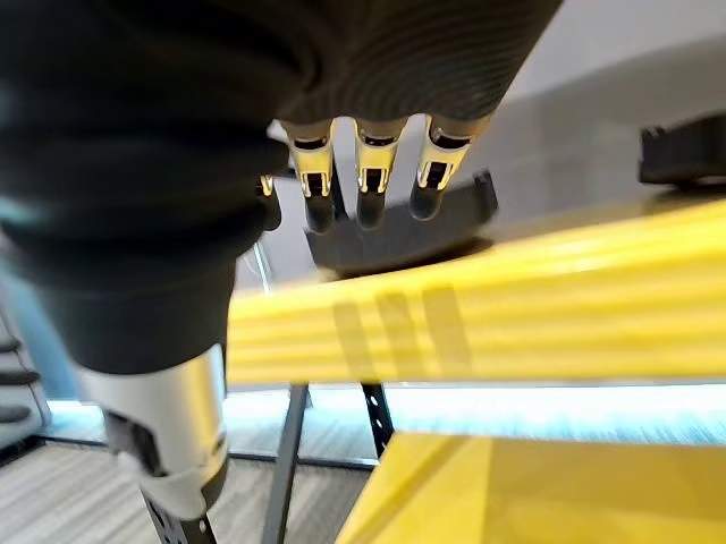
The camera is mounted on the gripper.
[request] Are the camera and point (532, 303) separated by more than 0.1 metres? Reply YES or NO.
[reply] YES
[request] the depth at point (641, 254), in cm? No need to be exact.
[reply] about 12 centimetres
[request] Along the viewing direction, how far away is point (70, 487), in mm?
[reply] about 1099 millimetres
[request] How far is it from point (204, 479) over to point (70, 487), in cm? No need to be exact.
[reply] about 142 centimetres
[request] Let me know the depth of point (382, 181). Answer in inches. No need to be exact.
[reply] about 6 inches
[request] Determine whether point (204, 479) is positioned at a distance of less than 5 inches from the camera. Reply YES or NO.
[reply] YES
